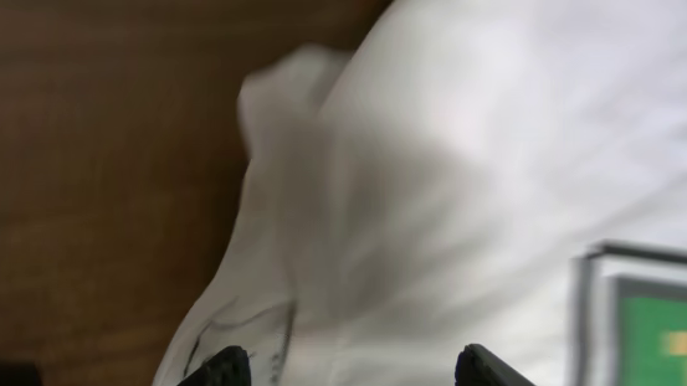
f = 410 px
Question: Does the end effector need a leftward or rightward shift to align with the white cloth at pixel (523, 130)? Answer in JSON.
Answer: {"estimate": "right"}

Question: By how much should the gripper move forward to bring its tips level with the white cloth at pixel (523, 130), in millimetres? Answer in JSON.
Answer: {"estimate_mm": 95}

